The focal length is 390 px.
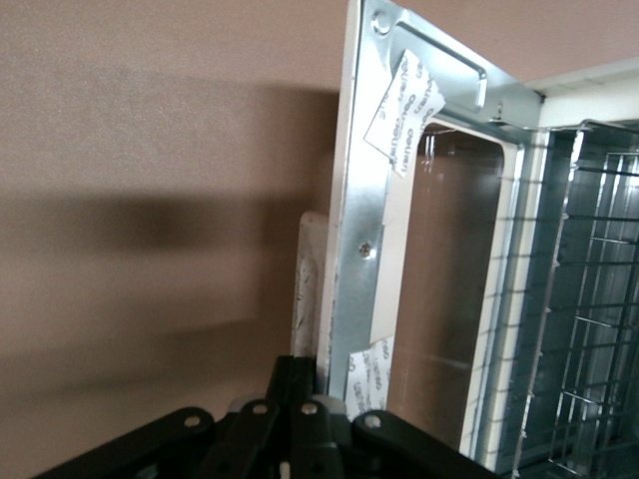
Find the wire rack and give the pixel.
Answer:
[589, 299]

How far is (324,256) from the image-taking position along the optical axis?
151 millimetres

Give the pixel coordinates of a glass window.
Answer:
(446,261)

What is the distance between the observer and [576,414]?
0.304 metres

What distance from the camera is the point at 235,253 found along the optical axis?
0.699 feet

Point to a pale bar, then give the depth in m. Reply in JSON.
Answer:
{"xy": [308, 273], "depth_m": 0.162}

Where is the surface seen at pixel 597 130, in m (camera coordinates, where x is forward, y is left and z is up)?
(0.205, -0.147, 0.059)

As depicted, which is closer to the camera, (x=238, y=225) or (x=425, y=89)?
(x=425, y=89)

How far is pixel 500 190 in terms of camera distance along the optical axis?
0.764ft

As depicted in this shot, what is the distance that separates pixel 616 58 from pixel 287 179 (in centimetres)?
29.7

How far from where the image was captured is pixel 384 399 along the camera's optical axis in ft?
0.503

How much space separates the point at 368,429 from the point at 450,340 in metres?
0.189

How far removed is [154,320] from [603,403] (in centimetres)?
34.1

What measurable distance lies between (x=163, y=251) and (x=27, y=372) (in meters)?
0.084

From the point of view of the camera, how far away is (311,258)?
0.160 meters

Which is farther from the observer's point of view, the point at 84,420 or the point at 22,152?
the point at 84,420

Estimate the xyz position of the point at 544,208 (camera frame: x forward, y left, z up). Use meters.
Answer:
(0.240, -0.139, 0.020)

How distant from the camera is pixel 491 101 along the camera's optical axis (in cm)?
18.7

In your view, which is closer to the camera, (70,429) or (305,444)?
(305,444)

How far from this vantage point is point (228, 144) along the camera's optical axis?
0.202 meters
